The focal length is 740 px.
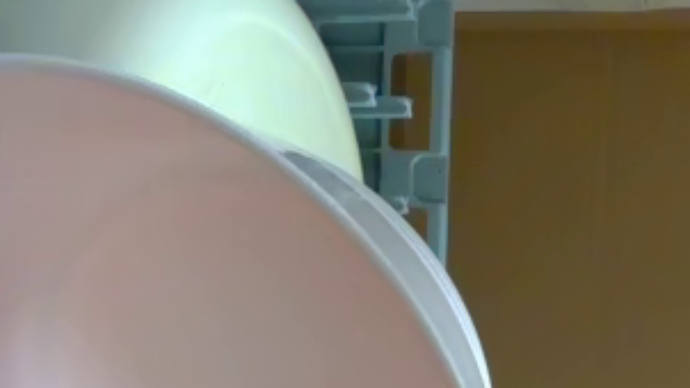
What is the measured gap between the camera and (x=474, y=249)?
678mm

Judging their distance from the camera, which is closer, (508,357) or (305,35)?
(305,35)

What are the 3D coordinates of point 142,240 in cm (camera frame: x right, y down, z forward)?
(-3.5, 0.9, 14.1)

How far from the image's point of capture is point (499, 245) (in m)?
0.669

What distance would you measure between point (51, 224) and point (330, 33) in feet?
1.180

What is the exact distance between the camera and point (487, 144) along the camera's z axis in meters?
0.681

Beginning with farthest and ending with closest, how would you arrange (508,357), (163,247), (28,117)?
(508,357) > (163,247) > (28,117)

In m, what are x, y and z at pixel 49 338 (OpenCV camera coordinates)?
(-0.054, 0.028, 0.151)

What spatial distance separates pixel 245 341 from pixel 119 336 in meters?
0.025

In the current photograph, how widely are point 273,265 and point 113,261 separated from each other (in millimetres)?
31

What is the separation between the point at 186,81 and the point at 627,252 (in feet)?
1.649

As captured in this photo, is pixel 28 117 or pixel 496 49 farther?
pixel 496 49

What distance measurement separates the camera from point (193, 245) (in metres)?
0.138

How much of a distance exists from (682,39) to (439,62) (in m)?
0.293

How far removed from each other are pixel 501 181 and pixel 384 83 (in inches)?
9.47

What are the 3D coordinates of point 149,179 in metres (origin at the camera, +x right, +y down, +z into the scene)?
(-0.032, -0.002, 0.132)

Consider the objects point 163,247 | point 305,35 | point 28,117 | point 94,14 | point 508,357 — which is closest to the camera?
point 28,117

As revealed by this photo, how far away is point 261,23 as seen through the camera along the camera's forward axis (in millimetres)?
260

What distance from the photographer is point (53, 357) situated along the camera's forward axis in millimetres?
152

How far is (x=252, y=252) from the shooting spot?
13.4 cm

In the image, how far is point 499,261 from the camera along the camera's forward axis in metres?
0.668

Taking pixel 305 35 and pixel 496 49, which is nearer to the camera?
pixel 305 35

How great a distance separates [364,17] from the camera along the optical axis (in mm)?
418
